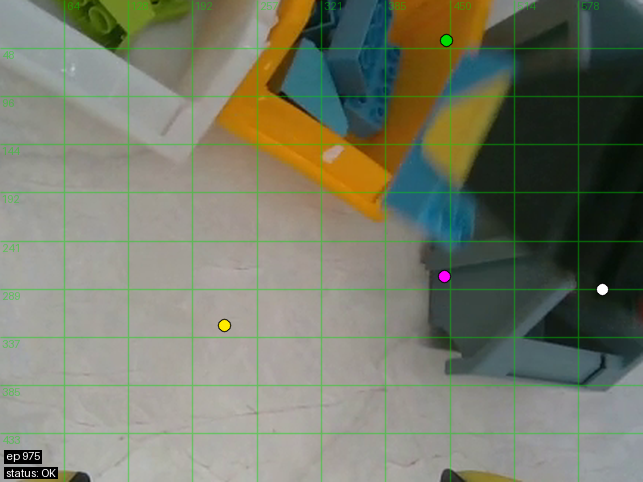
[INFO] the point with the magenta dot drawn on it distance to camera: 40.1 cm
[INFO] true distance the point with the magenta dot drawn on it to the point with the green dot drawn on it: 15.0 cm
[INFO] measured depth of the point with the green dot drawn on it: 37.7 cm
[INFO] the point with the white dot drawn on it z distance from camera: 15.4 cm
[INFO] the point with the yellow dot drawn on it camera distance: 30.9 cm
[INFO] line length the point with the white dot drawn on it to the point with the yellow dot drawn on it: 20.1 cm
